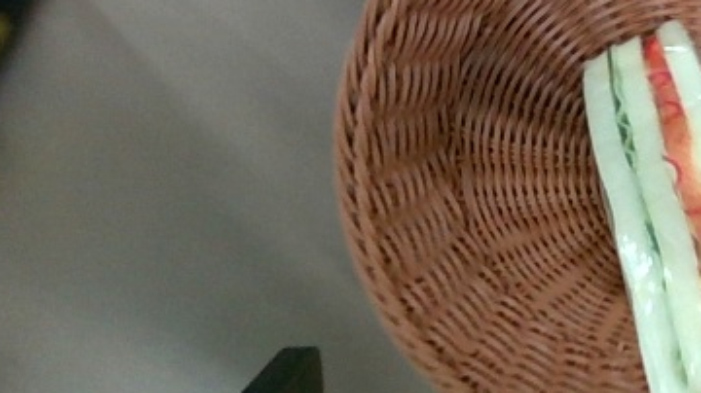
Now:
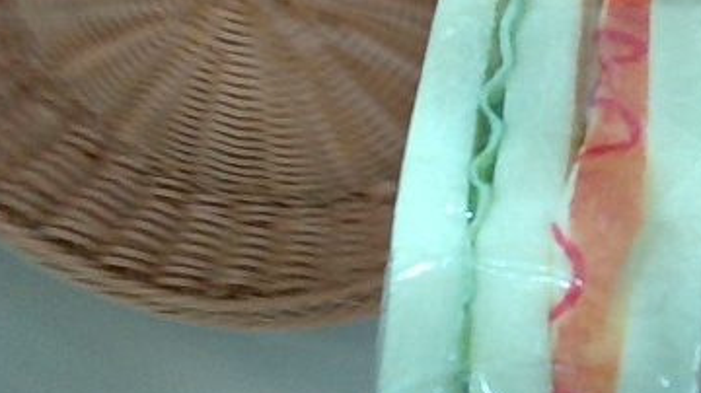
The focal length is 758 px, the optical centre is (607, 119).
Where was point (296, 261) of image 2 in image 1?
out of view
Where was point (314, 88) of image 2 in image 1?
out of view
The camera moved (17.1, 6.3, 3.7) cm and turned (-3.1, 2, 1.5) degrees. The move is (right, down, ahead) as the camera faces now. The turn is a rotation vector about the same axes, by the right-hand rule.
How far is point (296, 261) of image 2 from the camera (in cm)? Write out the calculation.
In image 1: out of view, so can't triangulate
Estimated depth ≈ 32.4 cm
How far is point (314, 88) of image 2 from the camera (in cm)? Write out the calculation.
In image 1: out of view, so can't triangulate
Estimated depth ≈ 32.4 cm
